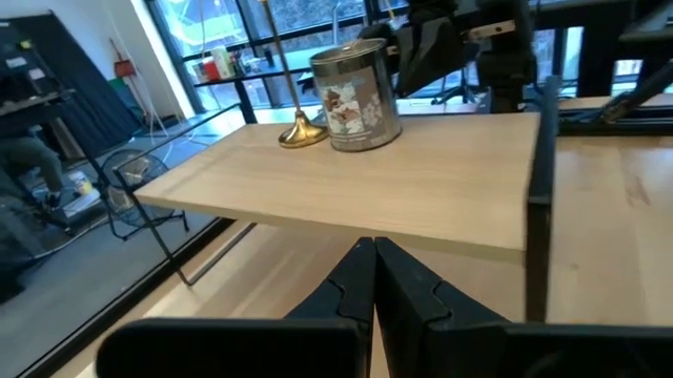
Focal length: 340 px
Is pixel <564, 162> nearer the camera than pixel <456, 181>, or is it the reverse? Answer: Pixel <456, 181>
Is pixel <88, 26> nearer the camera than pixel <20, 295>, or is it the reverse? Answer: Pixel <20, 295>
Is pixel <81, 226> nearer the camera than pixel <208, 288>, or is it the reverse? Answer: Pixel <208, 288>
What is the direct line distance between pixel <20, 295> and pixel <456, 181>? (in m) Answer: Around 2.843 meters
